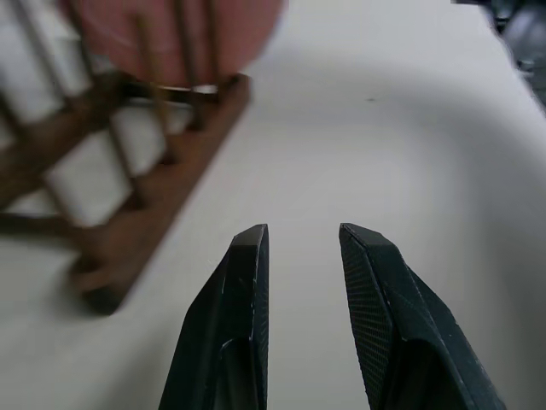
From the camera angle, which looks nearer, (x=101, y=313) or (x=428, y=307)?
(x=428, y=307)

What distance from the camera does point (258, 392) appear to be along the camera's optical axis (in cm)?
6.5

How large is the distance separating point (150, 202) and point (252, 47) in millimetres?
139

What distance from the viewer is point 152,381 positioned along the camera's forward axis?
13.0 centimetres

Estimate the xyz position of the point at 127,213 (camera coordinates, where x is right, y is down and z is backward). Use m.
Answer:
(-0.072, 0.003, -0.166)

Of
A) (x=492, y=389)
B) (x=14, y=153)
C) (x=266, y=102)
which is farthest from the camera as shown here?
(x=266, y=102)

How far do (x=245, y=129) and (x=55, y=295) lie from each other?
6.54 inches

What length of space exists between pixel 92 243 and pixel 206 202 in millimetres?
79

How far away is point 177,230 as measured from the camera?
0.617 feet

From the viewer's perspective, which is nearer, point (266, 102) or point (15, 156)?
point (15, 156)

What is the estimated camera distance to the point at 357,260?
81 mm

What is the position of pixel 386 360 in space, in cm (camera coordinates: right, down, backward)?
(2.1, 2.9, -6.3)

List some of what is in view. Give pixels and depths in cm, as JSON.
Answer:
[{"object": "rack", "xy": [129, 196], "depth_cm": 17.4}]

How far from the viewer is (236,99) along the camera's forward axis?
0.262 m

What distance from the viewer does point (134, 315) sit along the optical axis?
0.496 feet

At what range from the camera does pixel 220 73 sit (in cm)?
24.6

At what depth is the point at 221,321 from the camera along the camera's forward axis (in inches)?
2.48

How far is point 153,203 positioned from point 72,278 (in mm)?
52
